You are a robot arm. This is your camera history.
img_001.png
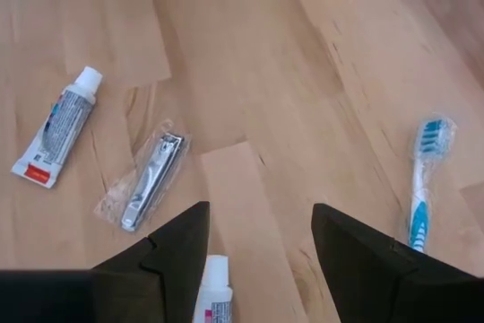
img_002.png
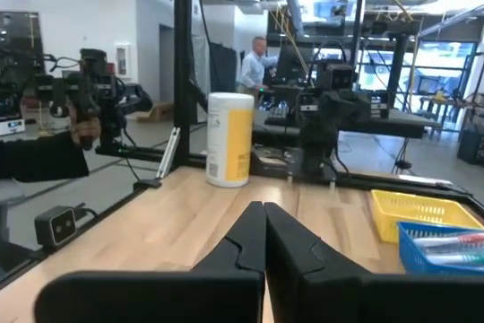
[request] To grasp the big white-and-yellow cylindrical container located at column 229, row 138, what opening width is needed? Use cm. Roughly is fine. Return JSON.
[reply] {"answer_cm": 10}
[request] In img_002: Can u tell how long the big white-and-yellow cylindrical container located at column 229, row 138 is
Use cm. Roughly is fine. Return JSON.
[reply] {"answer_cm": 22}
